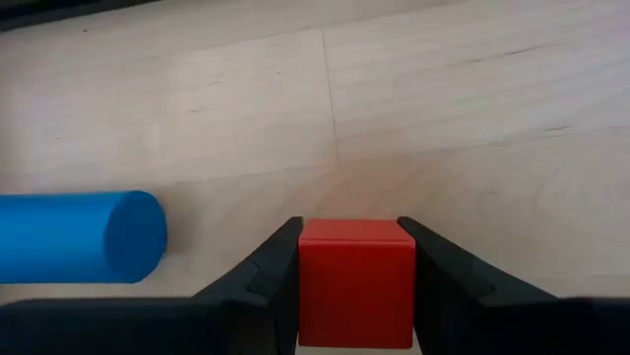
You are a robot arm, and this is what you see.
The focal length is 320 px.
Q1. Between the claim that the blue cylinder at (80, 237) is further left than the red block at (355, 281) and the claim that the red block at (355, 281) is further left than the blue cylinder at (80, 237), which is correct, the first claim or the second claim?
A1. the first claim

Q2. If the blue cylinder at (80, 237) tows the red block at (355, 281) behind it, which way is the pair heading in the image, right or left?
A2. left

